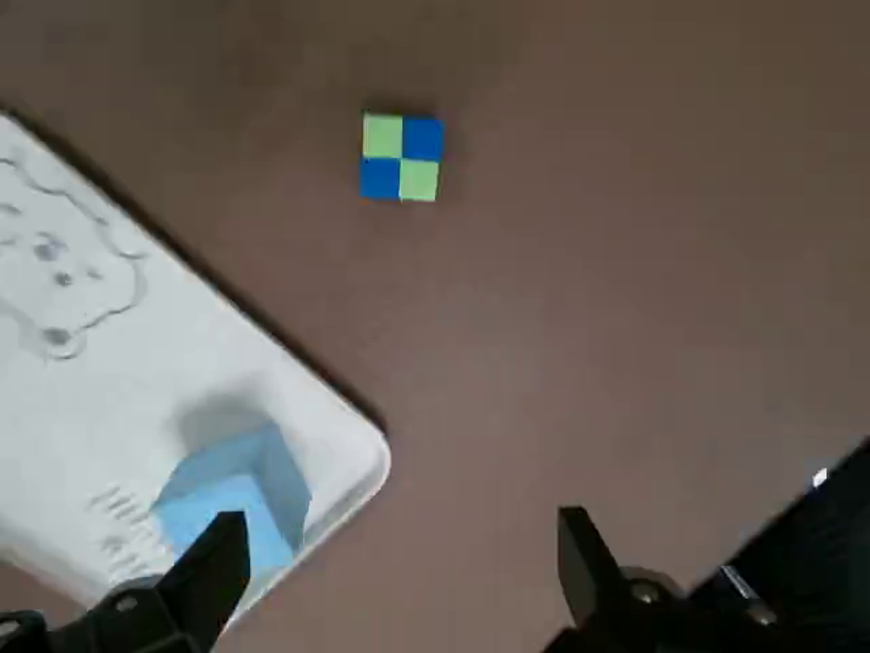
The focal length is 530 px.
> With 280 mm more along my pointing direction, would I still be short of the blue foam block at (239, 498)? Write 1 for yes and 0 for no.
0
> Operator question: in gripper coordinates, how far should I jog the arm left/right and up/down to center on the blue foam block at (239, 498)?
3.8 in to the left and 1.9 in down
